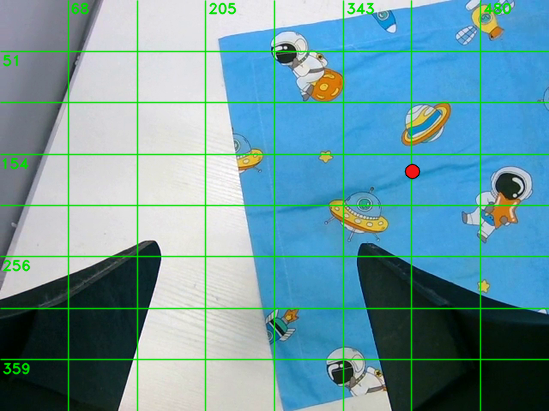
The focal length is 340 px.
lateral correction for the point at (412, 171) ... Right.
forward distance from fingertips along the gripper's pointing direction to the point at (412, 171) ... 0.149 m.
